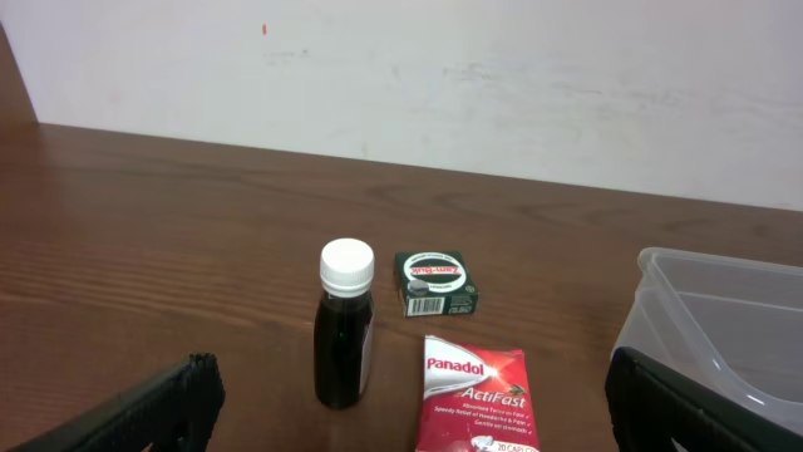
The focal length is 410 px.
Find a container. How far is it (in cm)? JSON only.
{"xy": [715, 319], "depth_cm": 31.2}
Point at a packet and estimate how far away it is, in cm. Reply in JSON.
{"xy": [478, 419], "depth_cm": 23.4}
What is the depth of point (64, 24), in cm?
54.3
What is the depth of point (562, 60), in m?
0.520
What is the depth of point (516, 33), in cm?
50.7
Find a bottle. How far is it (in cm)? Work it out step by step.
Pixel: (344, 319)
Edges: (315, 322), (372, 325)
Apparent size = sqrt((372 - 315)**2 + (325 - 322)**2) = 57 px
Real size ~ 3.3 cm
Distance from the camera = focal length * real size / apparent size = 410 * 3.3 / 57 = 23.7 cm
